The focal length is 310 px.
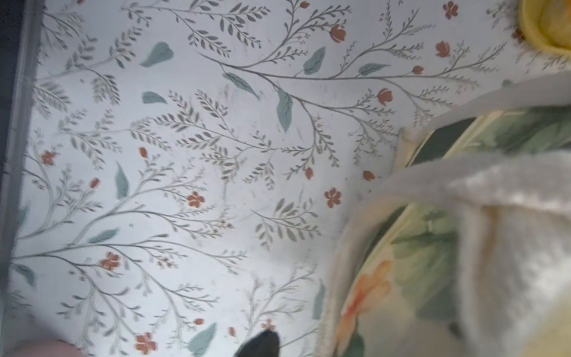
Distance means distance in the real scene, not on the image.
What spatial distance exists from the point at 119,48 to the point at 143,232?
0.541 feet

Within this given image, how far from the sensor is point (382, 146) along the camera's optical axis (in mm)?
287

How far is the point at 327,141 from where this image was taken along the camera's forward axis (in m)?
0.29

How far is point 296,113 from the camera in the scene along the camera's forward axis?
298mm

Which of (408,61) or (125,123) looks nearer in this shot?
(408,61)

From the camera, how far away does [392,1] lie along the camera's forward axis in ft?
0.96

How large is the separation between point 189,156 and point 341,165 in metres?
0.14

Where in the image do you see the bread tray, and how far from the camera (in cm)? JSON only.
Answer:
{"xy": [558, 41], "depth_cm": 25.6}

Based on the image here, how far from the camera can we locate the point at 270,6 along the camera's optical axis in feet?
1.00

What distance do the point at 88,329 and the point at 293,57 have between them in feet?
0.98

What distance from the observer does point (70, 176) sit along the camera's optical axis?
318 mm

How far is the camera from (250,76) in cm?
30.4

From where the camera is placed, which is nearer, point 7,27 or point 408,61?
point 408,61

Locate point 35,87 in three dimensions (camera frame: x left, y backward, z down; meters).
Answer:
(0.229, -0.327, -0.080)

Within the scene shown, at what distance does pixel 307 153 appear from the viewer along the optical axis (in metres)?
0.29

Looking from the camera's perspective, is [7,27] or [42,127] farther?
[7,27]

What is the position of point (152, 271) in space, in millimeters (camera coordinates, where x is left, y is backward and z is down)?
(118, -305, 79)

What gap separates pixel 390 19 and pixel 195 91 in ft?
0.66
